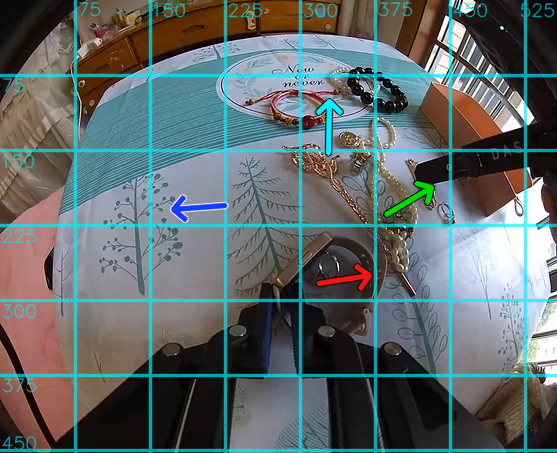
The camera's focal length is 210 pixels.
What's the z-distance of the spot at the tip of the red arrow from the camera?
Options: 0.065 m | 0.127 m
0.127 m

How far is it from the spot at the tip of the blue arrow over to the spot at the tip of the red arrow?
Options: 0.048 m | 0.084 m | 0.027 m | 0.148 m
0.148 m

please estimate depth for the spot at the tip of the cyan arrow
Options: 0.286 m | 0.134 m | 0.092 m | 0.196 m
0.196 m

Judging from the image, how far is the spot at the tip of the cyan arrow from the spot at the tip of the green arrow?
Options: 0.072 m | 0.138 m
0.138 m

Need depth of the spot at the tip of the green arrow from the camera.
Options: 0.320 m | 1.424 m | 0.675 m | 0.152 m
0.152 m

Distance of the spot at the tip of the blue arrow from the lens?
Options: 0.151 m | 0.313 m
0.151 m

